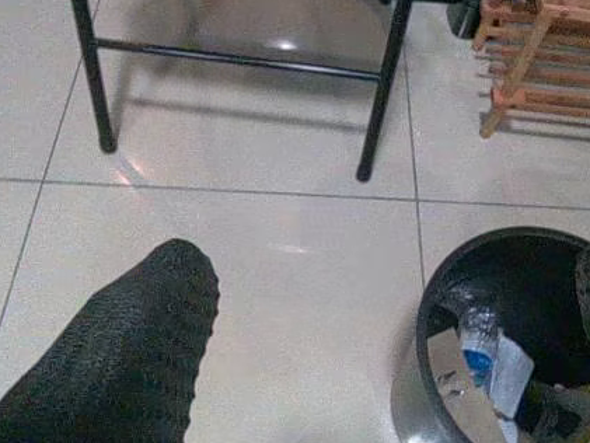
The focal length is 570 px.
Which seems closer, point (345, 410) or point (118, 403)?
point (118, 403)

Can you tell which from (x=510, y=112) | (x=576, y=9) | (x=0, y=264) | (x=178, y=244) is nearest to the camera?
(x=178, y=244)

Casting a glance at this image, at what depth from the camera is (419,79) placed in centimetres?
97.9

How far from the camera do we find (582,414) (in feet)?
1.809

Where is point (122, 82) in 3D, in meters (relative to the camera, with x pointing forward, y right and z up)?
(0.955, -0.278, 0.226)

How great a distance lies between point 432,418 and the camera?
1.611 ft

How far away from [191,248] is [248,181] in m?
0.782

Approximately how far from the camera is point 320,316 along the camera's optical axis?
776 mm

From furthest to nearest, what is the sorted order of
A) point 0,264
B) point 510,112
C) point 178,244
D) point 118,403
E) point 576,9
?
point 510,112
point 0,264
point 576,9
point 178,244
point 118,403

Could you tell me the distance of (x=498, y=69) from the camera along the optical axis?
937mm

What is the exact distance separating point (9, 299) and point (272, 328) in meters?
0.347

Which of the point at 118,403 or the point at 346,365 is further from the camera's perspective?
the point at 346,365

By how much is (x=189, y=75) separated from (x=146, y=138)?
0.458 ft

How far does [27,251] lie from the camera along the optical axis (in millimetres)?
816

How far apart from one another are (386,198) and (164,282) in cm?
80.0

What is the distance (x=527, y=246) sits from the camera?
0.567 m

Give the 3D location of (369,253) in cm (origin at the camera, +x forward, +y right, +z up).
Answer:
(82.3, 10.8, -4.6)

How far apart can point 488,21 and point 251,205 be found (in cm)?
51.8

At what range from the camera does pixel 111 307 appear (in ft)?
0.252

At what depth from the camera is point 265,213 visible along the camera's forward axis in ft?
2.785

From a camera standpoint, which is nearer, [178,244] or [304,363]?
[178,244]

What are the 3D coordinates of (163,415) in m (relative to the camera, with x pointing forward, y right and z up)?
(0.078, -0.018, -0.026)

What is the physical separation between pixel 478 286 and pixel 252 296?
0.303 metres
